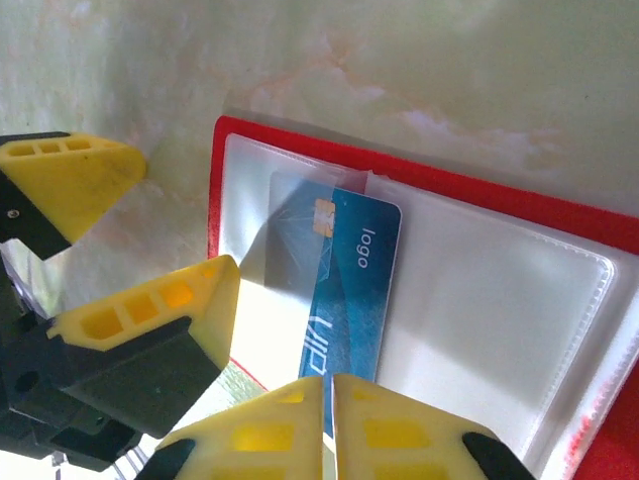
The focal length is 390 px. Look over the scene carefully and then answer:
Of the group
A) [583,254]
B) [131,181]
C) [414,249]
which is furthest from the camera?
[131,181]

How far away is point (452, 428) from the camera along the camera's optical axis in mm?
65

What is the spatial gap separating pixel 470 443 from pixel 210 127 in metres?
0.152

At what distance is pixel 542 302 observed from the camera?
90 mm

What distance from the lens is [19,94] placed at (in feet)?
1.081

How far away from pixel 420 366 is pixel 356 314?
0.024m

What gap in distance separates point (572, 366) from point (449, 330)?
0.029 metres

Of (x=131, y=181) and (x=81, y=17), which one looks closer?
(x=131, y=181)

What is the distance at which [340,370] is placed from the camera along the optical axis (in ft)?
0.438

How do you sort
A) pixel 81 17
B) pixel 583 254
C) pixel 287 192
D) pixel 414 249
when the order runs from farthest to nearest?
pixel 81 17 → pixel 287 192 → pixel 414 249 → pixel 583 254

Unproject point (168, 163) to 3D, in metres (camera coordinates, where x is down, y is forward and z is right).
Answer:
(-0.038, 0.195, -0.075)

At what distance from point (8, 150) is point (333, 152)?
156 mm

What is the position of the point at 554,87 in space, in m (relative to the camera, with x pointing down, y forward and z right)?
(-0.034, 0.087, 0.053)

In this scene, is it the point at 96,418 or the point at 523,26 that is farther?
the point at 96,418

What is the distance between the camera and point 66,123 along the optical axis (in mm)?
274

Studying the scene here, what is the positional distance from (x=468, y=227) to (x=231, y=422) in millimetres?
71

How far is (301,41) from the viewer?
13.0 cm

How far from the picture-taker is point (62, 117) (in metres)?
0.276

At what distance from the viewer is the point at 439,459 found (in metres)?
0.058

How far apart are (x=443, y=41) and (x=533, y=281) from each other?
0.064m

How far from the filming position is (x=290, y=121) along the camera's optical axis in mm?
139

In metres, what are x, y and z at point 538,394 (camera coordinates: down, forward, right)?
(0.037, 0.094, 0.053)
